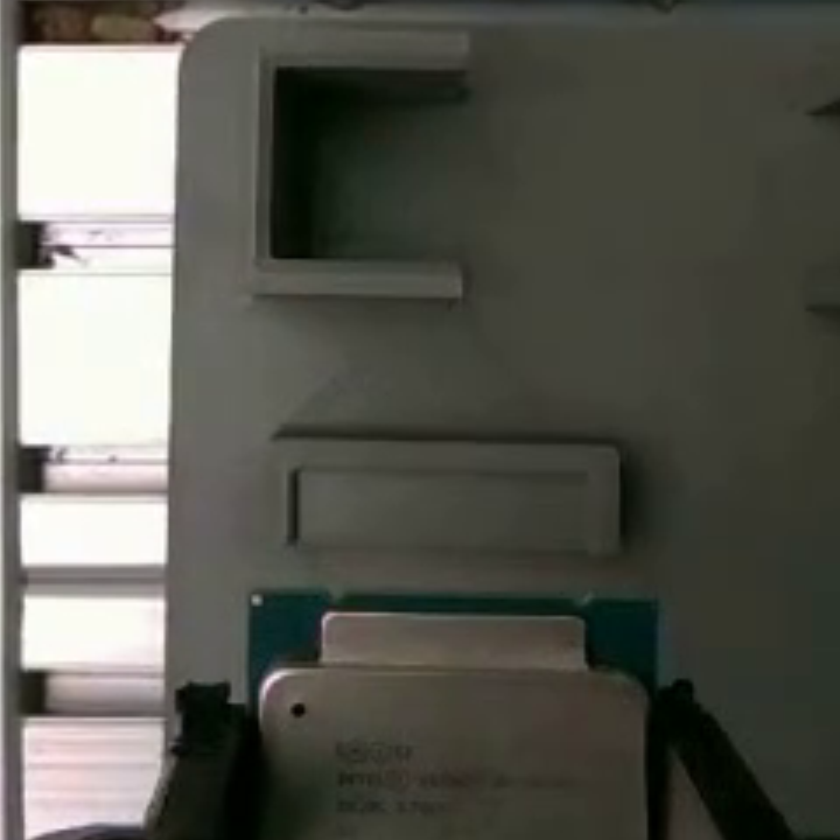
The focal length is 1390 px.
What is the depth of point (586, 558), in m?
0.235
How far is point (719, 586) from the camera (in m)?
0.238
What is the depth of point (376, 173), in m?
0.239
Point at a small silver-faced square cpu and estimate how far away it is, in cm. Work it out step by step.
Position in the image: (453, 764)
Endpoints: (265, 814), (647, 820)
Apparent size = sqrt((647 - 265)^2 + (820 - 814)^2) = 382 px
True size: about 3.9 cm
Depth = focal length * true size / apparent size = 1390 * 3.9 / 382 = 14.2 cm
